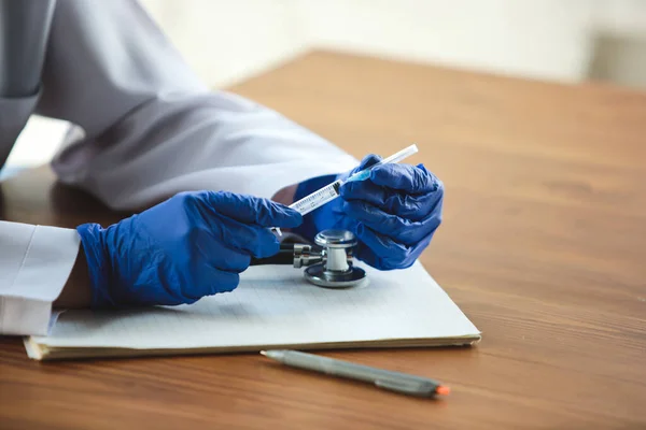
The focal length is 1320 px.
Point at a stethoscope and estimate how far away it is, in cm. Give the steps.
Pixel: (322, 259)
Endpoints: (252, 259), (365, 272)
Apparent size = sqrt((365 - 252)^2 + (272 - 259)^2) = 114 px
Actual size ≈ 7.4 cm
Distance = focal length * actual size / apparent size = 1320 * 7.4 / 114 = 85.7 cm
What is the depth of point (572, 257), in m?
0.94
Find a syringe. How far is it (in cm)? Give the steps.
Pixel: (336, 185)
Endpoints: (274, 229), (416, 145)
Apparent size = sqrt((416 - 274)^2 + (229 - 145)^2) = 165 px
Actual size ≈ 10.5 cm
Distance = focal length * actual size / apparent size = 1320 * 10.5 / 165 = 84.0 cm
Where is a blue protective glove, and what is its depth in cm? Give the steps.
Pixel: (182, 247)
Endpoints: (89, 273), (298, 215)
Apparent size = sqrt((298 - 89)^2 + (273 - 215)^2) = 217 px
Actual size ≈ 13.1 cm
Distance = focal length * actual size / apparent size = 1320 * 13.1 / 217 = 79.7 cm
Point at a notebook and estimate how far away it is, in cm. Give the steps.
Pixel: (270, 320)
Endpoints: (25, 340), (458, 307)
Apparent size = sqrt((458 - 25)^2 + (340 - 307)^2) = 434 px
Actual size ≈ 26.0 cm
Distance = focal length * actual size / apparent size = 1320 * 26.0 / 434 = 79.1 cm
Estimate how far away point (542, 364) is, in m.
0.77
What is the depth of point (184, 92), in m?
1.04
